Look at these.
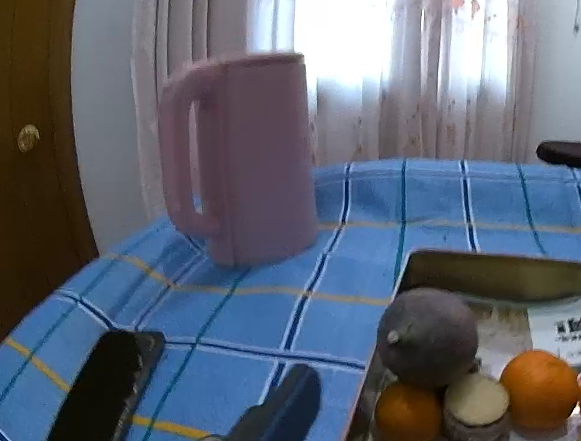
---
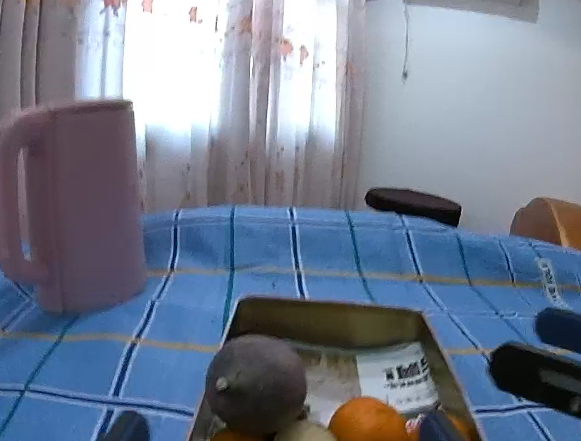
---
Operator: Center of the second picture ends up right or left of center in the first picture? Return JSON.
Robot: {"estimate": "right"}
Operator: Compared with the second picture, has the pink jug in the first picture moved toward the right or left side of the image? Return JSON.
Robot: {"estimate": "right"}
